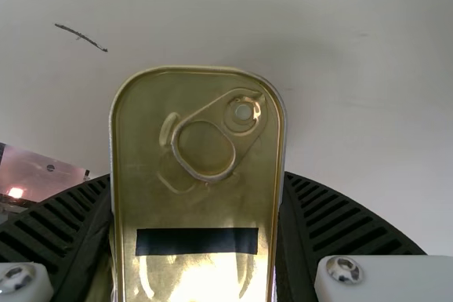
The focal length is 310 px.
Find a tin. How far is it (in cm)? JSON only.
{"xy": [197, 132], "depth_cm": 9.8}
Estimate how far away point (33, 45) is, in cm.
12.2
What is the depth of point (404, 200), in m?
0.167
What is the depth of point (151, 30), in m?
0.128
